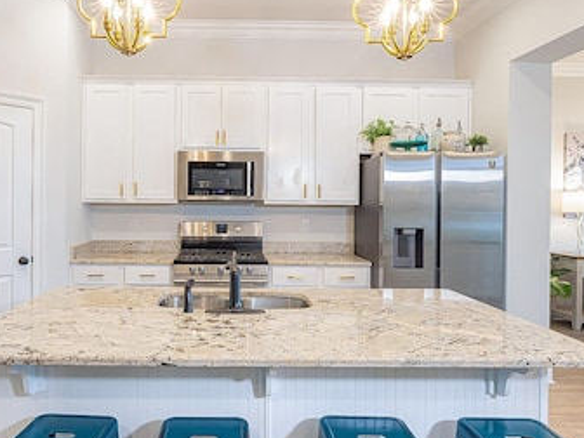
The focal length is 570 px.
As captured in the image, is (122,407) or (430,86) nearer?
(122,407)

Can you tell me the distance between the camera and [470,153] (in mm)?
4328

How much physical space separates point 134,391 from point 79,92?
3199 millimetres

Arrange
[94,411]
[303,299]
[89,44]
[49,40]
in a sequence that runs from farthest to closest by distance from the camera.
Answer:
1. [89,44]
2. [49,40]
3. [303,299]
4. [94,411]

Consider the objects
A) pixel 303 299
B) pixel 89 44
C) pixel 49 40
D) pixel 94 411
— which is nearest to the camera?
pixel 94 411

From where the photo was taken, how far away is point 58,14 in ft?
13.2

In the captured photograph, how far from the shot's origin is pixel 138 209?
16.1ft

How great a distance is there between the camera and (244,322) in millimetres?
2081

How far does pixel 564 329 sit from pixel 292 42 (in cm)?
408

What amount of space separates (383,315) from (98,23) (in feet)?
5.75

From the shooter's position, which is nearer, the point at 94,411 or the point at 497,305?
the point at 94,411

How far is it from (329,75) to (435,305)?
3.07m

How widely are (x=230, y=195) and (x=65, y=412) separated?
9.38 feet

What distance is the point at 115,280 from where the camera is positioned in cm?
426

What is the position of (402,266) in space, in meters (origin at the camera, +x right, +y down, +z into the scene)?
(0.81, 0.36, 4.34)

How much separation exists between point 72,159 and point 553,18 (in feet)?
11.5

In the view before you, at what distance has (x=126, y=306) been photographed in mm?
2315

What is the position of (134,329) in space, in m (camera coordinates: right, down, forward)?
(-0.54, 0.38, 1.90)

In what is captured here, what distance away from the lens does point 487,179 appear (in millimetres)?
4329

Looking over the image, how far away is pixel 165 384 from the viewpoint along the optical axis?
6.47 ft

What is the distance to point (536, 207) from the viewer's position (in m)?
4.42

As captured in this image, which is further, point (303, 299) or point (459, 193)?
point (459, 193)

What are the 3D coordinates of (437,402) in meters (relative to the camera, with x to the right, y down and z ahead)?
(0.51, 0.66, 2.10)
